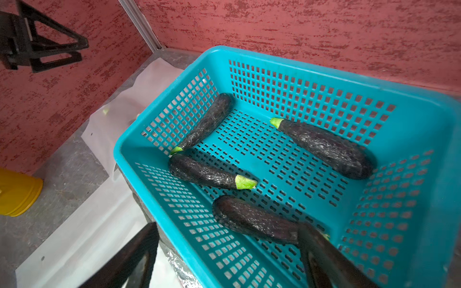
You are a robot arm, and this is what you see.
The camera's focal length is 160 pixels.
Teleop check — nudging the hand 0.02 m forward, would it still be short of the teal basket at (389, 218)? True or false?
True.
How far to the side of the end effector does the teal basket at (389, 218) lie in meters? Round it.
Around 0.15 m right.
